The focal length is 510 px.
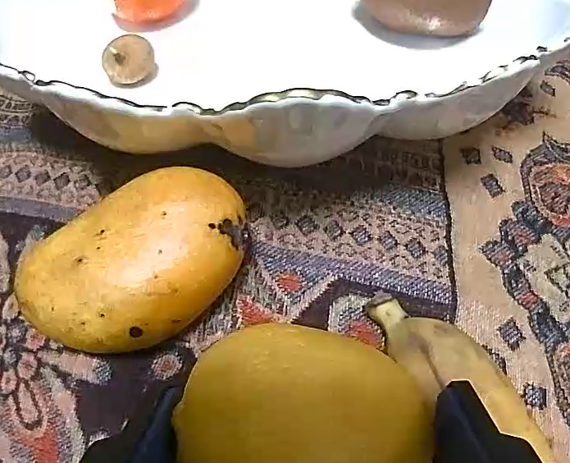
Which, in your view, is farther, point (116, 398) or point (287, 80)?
point (287, 80)

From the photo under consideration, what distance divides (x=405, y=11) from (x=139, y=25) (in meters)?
0.129

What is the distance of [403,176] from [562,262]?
6.9cm

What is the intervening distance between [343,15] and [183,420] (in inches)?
8.16

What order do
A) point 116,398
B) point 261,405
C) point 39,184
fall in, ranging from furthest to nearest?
point 39,184
point 116,398
point 261,405

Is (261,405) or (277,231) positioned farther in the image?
(277,231)

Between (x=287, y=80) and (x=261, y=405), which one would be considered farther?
(x=287, y=80)

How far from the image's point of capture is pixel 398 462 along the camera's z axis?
9.8cm

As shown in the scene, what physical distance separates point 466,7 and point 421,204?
0.095 m

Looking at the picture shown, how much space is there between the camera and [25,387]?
5.68 inches

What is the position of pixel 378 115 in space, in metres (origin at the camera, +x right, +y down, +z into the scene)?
(0.024, -0.031, 0.129)

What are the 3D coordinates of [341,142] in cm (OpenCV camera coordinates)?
(1.6, -2.5, 14.1)

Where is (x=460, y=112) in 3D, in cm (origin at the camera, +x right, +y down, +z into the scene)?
(5.3, -3.6, 14.5)

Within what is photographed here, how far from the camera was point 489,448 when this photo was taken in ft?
0.274

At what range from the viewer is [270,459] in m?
0.095

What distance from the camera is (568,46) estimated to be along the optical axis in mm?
149

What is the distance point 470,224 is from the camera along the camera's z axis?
0.178 m

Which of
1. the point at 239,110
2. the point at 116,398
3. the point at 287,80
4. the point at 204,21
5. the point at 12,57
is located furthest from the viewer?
the point at 204,21

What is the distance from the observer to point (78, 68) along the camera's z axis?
204 mm

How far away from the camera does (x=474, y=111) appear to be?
0.482 feet

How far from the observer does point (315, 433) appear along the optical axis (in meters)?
0.096

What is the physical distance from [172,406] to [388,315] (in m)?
0.074

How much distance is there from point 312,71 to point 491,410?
158mm
